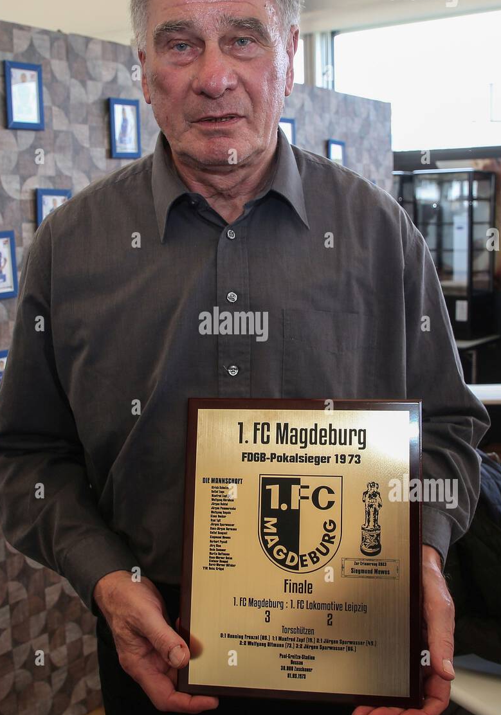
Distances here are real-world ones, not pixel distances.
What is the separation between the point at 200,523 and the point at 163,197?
553mm

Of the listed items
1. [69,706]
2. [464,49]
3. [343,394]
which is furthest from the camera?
[464,49]

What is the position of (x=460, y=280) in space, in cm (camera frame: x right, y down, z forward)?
(199, -73, 735)

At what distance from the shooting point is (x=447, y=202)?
7314mm

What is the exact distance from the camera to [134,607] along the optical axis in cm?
110

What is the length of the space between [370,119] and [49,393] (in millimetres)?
4275

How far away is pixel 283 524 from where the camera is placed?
3.67 ft

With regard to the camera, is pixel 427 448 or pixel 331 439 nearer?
pixel 331 439

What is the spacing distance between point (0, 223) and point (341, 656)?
2.14 meters

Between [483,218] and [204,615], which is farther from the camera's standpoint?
[483,218]

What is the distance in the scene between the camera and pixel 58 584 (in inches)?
119

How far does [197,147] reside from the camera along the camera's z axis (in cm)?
125

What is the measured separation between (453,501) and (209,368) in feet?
1.53

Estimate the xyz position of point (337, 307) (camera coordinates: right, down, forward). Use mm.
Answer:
(150, -86, 1331)

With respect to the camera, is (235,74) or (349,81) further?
(349,81)

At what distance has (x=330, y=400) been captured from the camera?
3.70 feet

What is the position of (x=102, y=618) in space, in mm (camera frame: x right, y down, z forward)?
(-257, 454, 1332)

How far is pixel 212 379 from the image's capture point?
1.30 meters

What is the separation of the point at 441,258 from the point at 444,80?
1.64 metres

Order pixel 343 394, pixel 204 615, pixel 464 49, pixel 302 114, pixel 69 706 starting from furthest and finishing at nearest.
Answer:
pixel 464 49 > pixel 302 114 > pixel 69 706 > pixel 343 394 > pixel 204 615

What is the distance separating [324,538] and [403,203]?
6.72 meters

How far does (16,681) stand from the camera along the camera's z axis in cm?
289

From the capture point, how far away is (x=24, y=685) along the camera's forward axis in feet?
9.59
